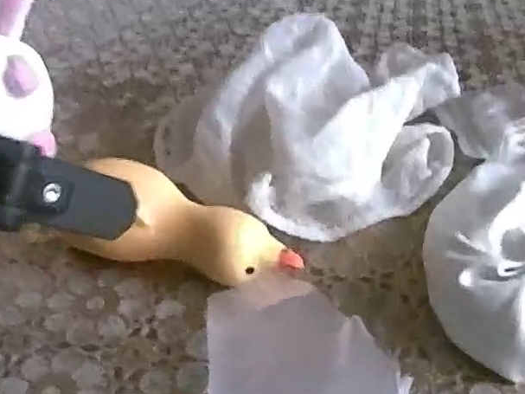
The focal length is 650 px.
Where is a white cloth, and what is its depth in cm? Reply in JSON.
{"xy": [306, 142], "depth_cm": 25.9}
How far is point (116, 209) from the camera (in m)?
0.196
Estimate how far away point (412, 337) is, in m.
0.225
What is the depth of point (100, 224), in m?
0.191
